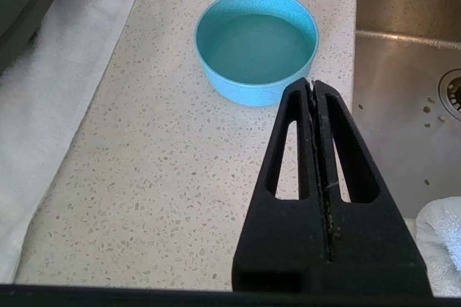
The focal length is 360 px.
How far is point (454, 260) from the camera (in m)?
0.25
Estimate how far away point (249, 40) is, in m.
0.37
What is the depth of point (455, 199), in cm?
28.2
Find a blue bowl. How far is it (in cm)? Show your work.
Position in the image: (256, 28)
Edges: (211, 84), (298, 2)
Apparent size = sqrt((298 - 211)**2 + (84 - 2)**2) = 120 px
True size ~ 11.9 cm
Depth = focal length * true size / apparent size = 360 * 11.9 / 120 = 35.7 cm
